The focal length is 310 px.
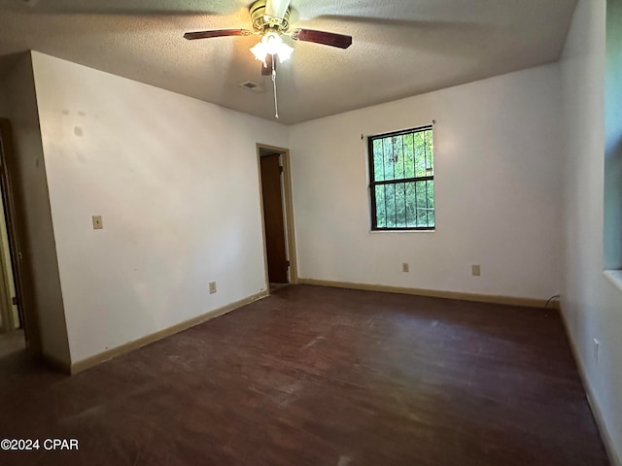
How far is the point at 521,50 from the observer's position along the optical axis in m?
2.66

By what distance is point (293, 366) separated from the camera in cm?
234

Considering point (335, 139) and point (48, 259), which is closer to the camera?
point (48, 259)

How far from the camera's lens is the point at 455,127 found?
138 inches

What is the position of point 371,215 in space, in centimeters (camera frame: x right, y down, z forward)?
(83, -25, 425)

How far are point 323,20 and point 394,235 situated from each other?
104 inches

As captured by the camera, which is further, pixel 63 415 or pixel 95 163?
pixel 95 163

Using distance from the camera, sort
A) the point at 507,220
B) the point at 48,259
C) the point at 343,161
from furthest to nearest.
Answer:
1. the point at 343,161
2. the point at 507,220
3. the point at 48,259

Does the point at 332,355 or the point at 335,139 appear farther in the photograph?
the point at 335,139

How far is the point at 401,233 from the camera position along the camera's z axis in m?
3.99

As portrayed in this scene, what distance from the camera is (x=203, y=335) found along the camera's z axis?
304cm

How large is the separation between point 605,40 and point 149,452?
2876mm

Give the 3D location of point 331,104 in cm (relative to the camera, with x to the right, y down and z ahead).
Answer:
(26, -159, 385)

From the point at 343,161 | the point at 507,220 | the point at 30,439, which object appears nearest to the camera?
the point at 30,439

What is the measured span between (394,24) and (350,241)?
2743 mm

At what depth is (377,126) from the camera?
4016 mm

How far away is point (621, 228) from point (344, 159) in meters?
3.24

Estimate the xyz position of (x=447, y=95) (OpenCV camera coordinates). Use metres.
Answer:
(1.54, -1.56, 3.52)

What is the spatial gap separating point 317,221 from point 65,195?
303 centimetres

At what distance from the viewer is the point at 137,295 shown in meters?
2.87

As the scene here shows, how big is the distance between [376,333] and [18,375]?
2.93 metres

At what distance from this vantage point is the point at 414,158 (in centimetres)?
388

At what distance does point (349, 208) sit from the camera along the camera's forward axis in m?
4.36
